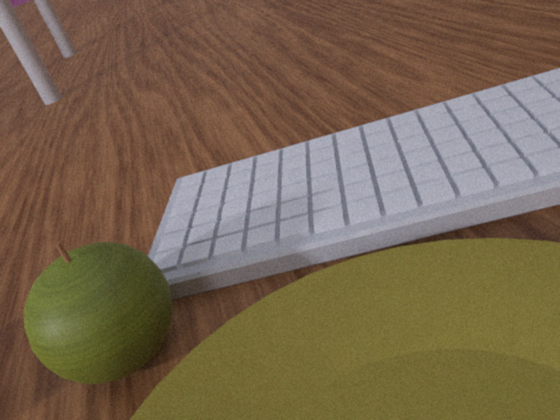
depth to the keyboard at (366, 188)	12.1 inches
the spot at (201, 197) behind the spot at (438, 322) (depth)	5.6 inches
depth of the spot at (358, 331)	9.1 inches
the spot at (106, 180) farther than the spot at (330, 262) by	8.0 inches
